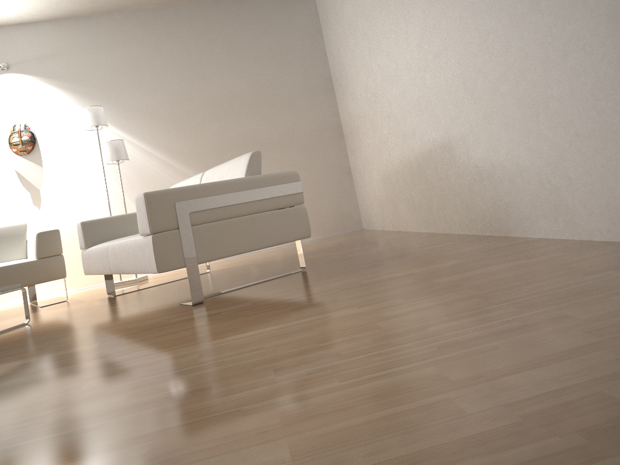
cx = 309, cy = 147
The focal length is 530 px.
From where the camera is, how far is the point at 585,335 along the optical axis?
1.04m

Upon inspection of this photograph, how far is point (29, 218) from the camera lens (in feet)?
17.3

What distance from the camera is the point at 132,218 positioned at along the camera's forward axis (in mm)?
4024

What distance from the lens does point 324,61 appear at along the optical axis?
594 centimetres

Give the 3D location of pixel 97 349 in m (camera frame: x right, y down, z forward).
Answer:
(-0.77, 0.73, 1.92)

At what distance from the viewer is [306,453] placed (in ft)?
2.57

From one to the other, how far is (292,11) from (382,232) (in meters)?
2.75

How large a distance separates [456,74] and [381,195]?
2.06 metres

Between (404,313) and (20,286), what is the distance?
2650mm

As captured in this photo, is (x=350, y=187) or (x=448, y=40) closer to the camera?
(x=448, y=40)

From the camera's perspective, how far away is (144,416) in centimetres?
109

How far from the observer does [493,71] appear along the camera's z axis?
261 centimetres

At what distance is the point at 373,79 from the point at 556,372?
373 centimetres

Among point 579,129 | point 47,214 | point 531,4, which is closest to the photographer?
point 579,129

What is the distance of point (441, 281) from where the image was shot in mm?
1891

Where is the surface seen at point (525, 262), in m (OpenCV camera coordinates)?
(0.79, 0.42, 1.94)

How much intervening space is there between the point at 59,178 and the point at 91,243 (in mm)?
1854

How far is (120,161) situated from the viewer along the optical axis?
5.01 meters

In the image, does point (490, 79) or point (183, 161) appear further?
point (183, 161)

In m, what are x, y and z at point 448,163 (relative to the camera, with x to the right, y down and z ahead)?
(0.87, 0.10, 3.31)

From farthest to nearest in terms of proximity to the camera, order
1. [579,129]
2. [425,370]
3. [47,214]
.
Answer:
[47,214], [579,129], [425,370]

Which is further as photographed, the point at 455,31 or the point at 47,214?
the point at 47,214

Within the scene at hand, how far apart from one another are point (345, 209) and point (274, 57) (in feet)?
6.07
